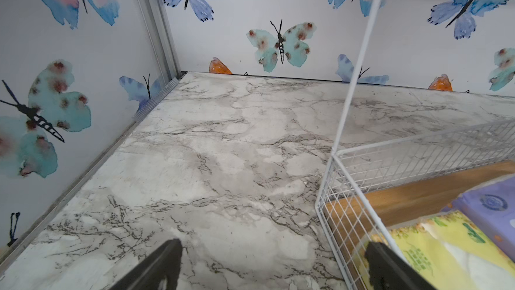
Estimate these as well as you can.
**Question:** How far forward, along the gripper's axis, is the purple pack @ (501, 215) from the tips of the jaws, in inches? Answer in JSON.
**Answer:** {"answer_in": 1.5}

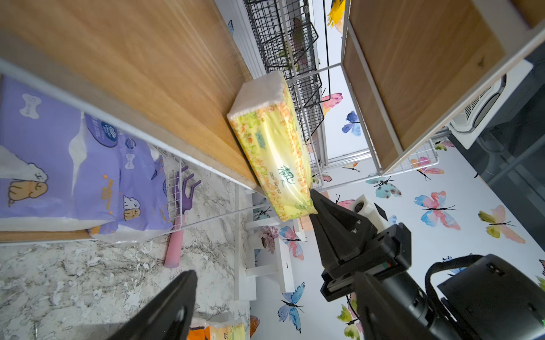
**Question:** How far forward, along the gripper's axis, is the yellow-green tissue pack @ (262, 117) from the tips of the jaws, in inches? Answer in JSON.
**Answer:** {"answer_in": 3.0}

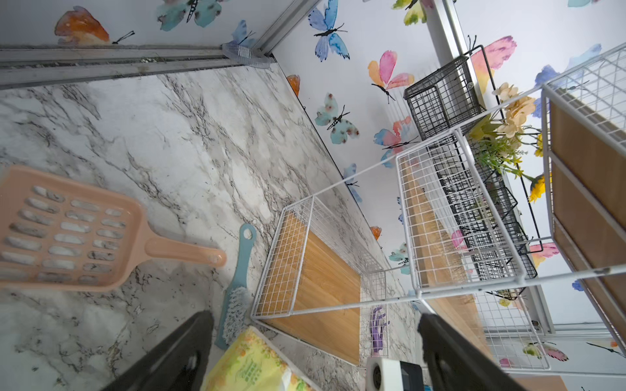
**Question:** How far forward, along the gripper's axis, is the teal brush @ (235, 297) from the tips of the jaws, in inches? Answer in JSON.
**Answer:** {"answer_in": 5.8}

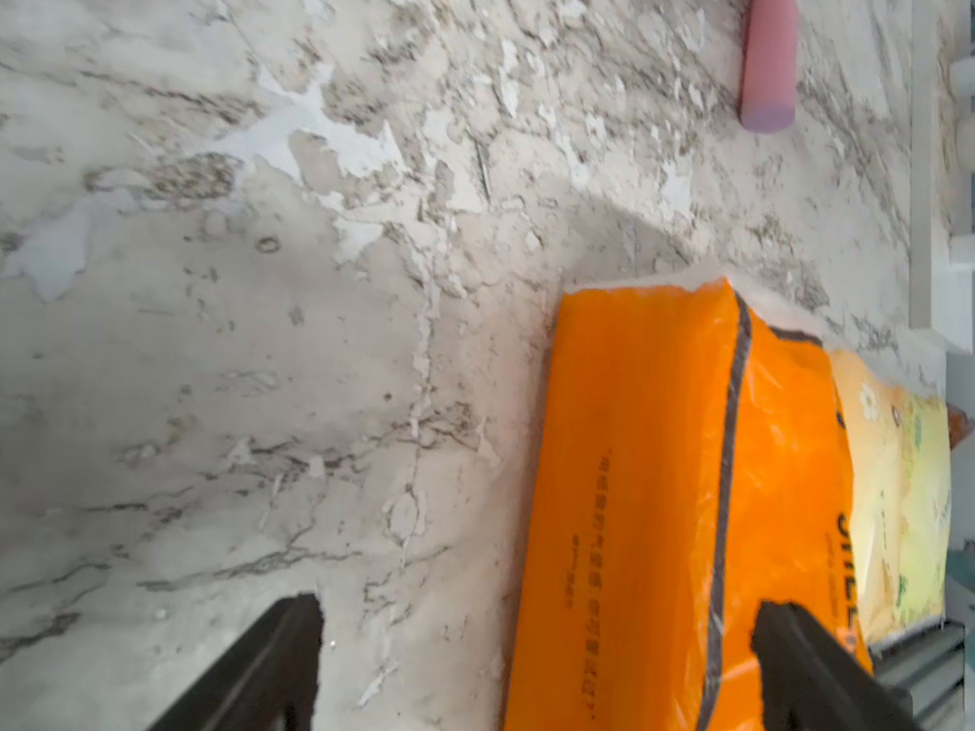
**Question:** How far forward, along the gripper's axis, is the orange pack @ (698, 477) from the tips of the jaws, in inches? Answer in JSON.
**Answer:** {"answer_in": 1.8}

